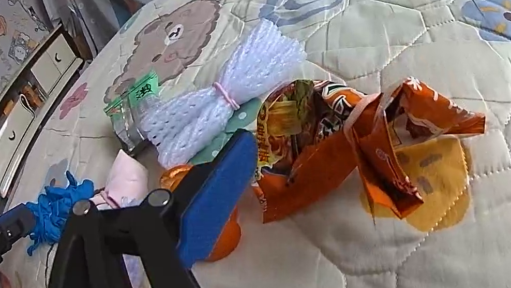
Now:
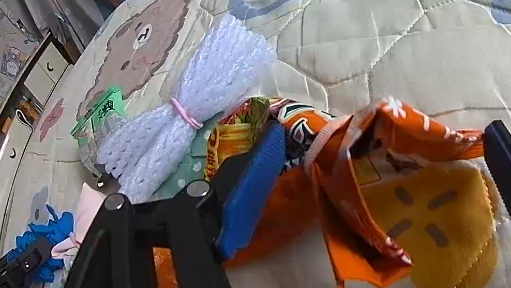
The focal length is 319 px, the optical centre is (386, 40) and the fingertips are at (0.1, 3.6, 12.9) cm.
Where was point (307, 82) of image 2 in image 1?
[331, 77]
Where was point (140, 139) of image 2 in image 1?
[184, 113]
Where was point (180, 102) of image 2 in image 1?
[222, 86]
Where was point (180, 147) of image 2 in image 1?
[219, 122]
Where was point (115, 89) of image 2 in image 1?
[153, 75]
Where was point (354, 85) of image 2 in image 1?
[369, 80]
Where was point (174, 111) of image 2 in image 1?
[217, 92]
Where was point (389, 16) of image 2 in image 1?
[398, 30]
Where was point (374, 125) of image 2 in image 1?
[400, 96]
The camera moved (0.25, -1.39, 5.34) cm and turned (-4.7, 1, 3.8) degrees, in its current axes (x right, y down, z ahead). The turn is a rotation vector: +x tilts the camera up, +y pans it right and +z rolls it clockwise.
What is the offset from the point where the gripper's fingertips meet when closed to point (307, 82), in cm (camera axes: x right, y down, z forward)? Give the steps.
Match in image 1: (331, 77)
Lens distortion: small
Corrected for the turn = (331, 77) rotated by (4.7, -1, -3.8) degrees = (327, 54)
Shift in y = 54 − 82 = -28 px
Pixels from centre = 54 − 40 = 14 px
Depth = (focal length × move down − pixels from centre × move ahead) ÷ shift = (319 × (-1.39) − 14 × 5.34) ÷ (-28) = (-443.41 − 74.76) ÷ (-28) = -518.17 ÷ (-28) = 18.5 cm
Right of the camera = (x − centre x) × depth ÷ focal length = (307 − 386) × 18.5 ÷ 319 = -4.6 cm
Down from the camera = (y − centre y) × depth ÷ focal length = (82 − 40) × 18.5 ÷ 319 = 2.4 cm
From the fingertips = (right, down, depth) − fingertips = (-4.6, 2.4, 18.5) − (0.1, 3.6, 12.9) = (-4.7, -1.2, 5.6) cm
Between the fingers? no
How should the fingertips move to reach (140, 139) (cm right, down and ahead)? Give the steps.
Match in image 1: (184, 113)
Lens distortion: too large to triangulate
Depth by eye ≈ 14.7 cm
Right of the camera ≈ -15.3 cm
Down from the camera ≈ 6.2 cm
From the fingertips = (right, down, depth) − fingertips = (-15.3, 6.2, 14.7) − (0.1, 3.6, 12.9) = (-15.4, 2.6, 1.8) cm
Between the fingers? no
